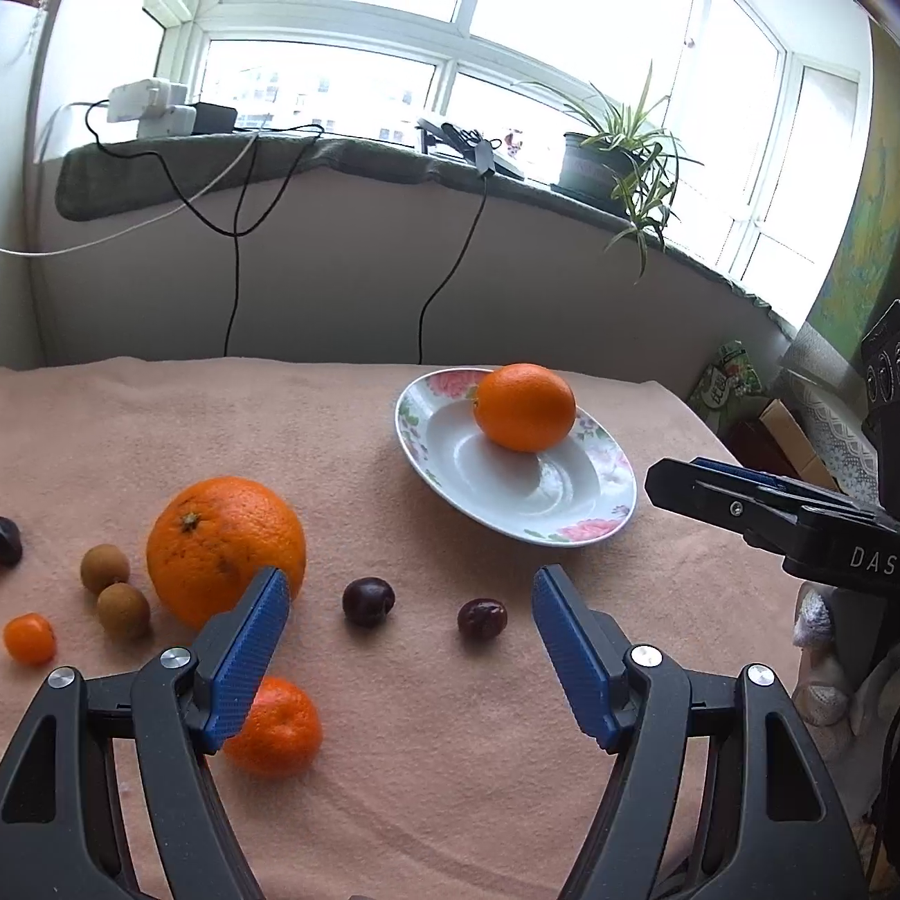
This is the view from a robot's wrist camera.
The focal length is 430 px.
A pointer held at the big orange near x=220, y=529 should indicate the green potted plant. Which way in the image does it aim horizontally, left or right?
right
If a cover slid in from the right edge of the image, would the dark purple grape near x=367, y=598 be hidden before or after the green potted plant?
after
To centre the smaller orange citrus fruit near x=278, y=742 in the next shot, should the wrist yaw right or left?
left
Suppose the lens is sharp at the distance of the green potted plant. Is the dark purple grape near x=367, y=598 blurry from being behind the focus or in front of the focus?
in front of the focus
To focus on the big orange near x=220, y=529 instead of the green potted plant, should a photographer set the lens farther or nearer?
nearer
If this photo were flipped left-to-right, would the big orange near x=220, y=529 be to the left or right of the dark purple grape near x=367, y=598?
right
